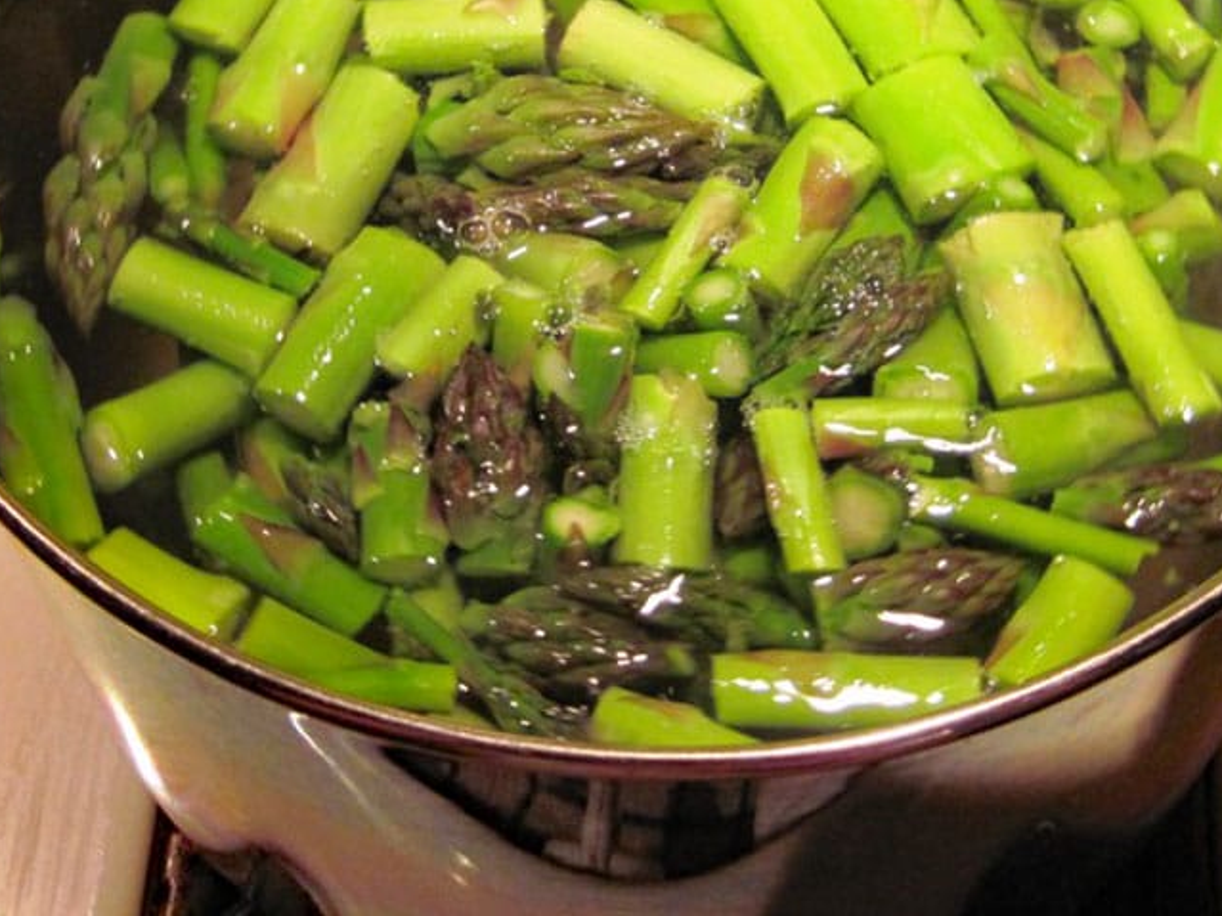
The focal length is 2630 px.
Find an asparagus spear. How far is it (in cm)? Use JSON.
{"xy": [582, 132], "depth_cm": 45.6}
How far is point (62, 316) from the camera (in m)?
0.446
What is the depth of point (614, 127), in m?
0.457
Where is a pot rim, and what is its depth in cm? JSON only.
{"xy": [790, 750], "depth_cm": 32.6}
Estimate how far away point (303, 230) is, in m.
0.447
